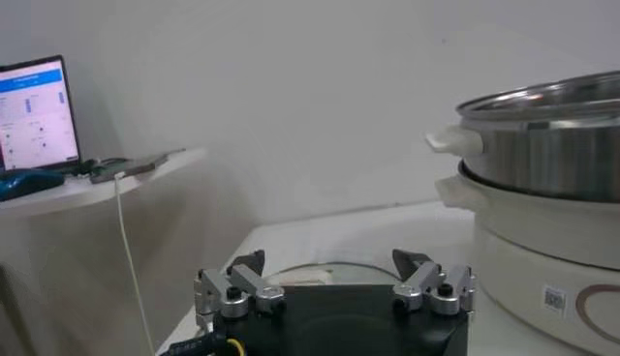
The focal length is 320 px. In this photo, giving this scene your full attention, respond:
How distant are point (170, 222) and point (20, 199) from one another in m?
0.398

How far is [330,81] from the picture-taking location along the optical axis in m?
0.666

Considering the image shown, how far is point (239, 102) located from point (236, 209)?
25.4 cm

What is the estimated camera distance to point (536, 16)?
1.911 feet

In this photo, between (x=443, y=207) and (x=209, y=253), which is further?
(x=209, y=253)

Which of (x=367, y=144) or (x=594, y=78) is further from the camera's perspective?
(x=367, y=144)

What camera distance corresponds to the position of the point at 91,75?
0.734m

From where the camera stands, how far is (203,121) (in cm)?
72.6

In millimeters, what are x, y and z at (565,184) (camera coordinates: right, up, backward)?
(195, -2, -244)

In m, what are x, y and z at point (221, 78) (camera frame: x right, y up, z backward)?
(-0.201, 0.224, -0.696)

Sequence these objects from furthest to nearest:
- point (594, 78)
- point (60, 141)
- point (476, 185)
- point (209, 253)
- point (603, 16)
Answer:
point (209, 253) > point (60, 141) > point (603, 16) > point (594, 78) > point (476, 185)

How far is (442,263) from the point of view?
0.460 metres

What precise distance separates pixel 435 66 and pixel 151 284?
0.889 metres

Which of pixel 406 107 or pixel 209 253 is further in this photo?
pixel 209 253

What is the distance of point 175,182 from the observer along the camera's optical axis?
2.548 ft

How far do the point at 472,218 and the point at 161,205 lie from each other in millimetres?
708

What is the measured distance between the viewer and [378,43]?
633 millimetres

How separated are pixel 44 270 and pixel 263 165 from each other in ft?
2.437

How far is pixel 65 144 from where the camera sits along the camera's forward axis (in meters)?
0.671

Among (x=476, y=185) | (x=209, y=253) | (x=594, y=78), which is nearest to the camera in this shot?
(x=476, y=185)

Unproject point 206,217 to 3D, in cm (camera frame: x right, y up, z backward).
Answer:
(-26.4, -9.0, -79.0)

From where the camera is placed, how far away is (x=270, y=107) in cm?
69.8

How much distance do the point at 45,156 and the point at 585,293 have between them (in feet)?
2.996
